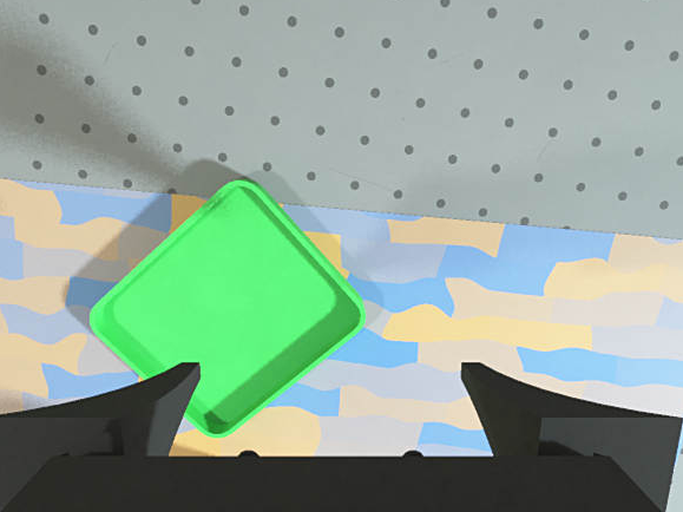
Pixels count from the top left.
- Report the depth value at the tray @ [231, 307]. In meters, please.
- 0.226 m
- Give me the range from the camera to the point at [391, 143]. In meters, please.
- 0.214 m
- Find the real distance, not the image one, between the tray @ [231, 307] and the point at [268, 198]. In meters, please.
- 0.058 m
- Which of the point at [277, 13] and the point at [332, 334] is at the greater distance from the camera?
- The point at [332, 334]
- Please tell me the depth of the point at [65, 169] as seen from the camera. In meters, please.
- 0.212 m
